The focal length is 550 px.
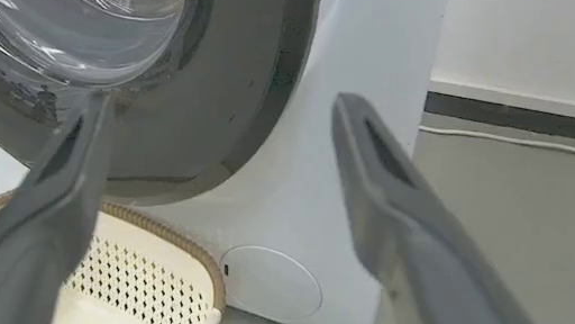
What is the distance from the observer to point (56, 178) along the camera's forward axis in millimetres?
84

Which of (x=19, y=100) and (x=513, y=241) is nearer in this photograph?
(x=19, y=100)

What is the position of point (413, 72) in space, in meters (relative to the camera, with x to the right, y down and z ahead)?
(0.093, -0.068, 0.424)

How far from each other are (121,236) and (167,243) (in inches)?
2.62

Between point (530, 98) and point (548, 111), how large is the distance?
35 mm

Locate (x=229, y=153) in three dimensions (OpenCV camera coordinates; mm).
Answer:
(-44, -6, 415)

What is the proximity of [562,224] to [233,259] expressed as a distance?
515 mm

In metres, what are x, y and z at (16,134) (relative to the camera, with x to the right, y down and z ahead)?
(-0.277, -0.026, 0.533)

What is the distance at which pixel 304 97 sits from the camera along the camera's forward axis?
46.4 centimetres

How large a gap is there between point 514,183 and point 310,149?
1.794 feet

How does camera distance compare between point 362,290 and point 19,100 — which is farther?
point 362,290

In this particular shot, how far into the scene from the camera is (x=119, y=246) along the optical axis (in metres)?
0.624

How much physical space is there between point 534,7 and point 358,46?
59.7cm

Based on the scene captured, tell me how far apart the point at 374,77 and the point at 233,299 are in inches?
13.48

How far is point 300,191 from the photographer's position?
1.730ft

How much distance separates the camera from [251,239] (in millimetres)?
585

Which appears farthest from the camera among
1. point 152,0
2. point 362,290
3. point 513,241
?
point 513,241

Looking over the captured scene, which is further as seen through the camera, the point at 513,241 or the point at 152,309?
the point at 513,241

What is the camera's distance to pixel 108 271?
0.648 metres

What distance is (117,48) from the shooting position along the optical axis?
0.503 m

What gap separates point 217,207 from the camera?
0.573 metres

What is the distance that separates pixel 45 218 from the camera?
77 millimetres

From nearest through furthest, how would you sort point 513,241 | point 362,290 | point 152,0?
point 152,0 → point 362,290 → point 513,241
